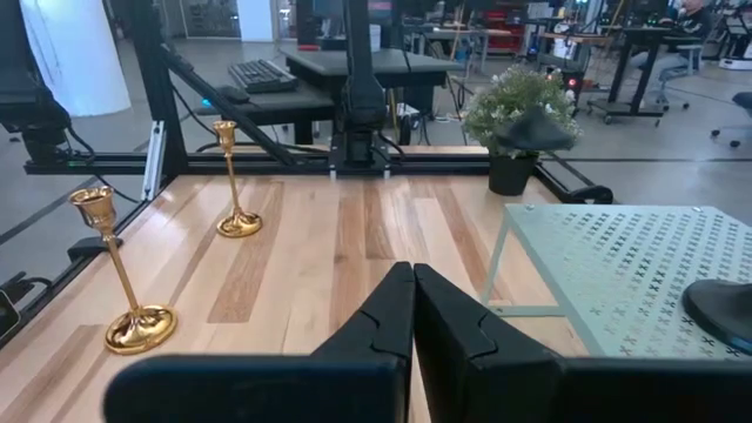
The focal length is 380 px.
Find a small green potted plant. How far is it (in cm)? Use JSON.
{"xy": [521, 111], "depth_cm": 58.3}
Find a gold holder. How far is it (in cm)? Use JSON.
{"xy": [142, 328], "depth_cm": 38.2}
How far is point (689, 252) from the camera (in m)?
0.304
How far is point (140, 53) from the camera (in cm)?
62.8
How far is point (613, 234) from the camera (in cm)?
32.4
